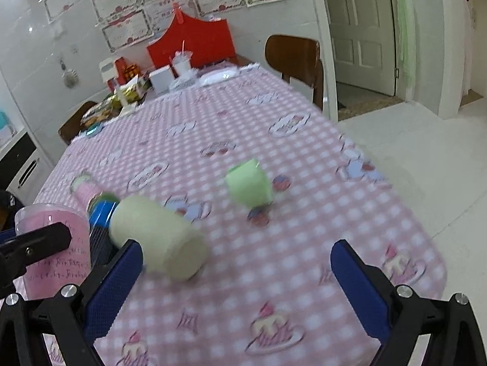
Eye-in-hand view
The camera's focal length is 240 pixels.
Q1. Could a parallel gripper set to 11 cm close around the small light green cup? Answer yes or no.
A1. Yes

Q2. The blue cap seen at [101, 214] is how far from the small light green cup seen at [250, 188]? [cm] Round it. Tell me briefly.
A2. Around 21 cm.

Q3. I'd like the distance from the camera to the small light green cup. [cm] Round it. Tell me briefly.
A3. That's 28 cm.

